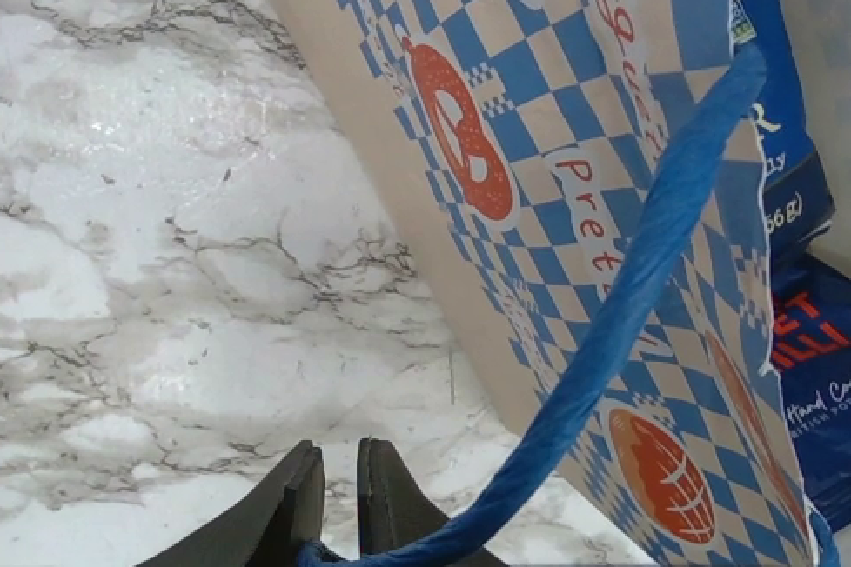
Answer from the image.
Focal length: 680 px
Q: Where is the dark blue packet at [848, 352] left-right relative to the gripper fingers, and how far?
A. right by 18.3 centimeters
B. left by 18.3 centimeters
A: A
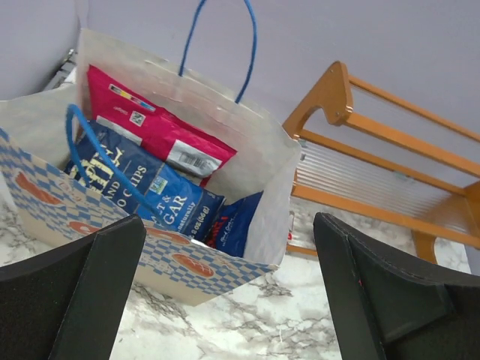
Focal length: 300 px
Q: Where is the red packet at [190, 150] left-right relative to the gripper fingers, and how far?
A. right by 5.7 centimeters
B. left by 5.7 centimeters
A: B
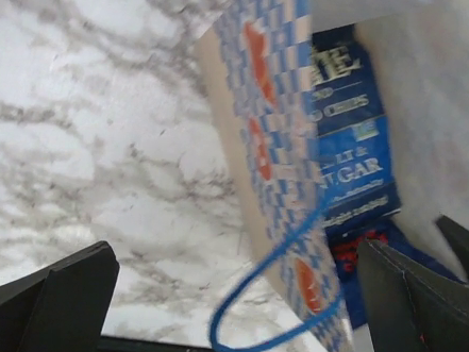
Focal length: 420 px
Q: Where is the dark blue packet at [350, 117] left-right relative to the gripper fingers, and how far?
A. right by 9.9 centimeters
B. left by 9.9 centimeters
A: A
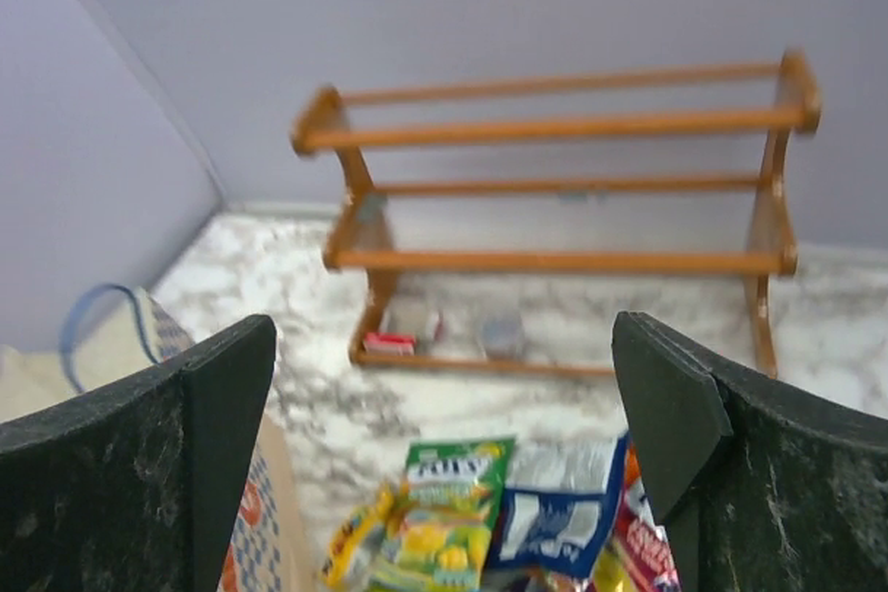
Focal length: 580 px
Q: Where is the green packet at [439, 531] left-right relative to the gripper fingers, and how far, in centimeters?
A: Left by 2.0 centimeters
